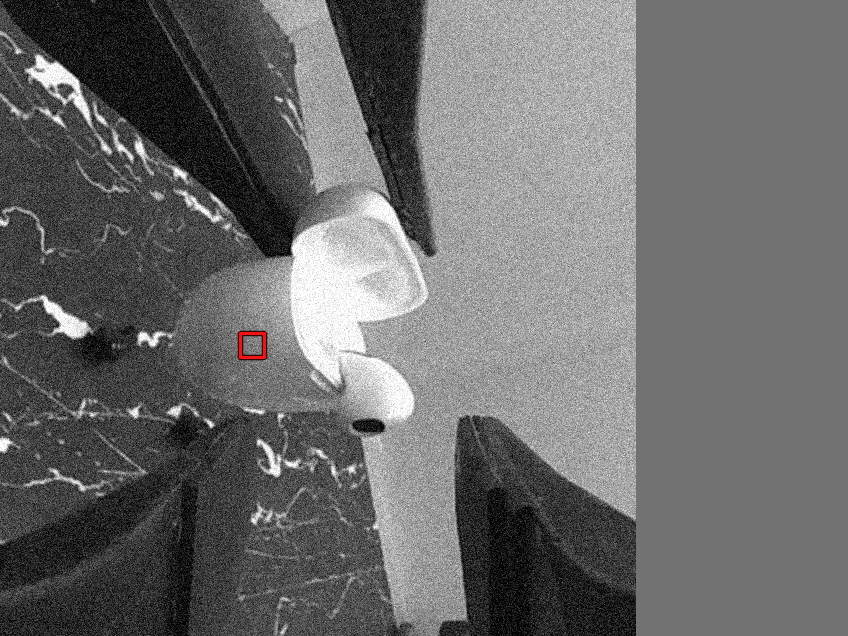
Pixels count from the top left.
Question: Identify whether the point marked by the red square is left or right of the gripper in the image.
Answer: Left

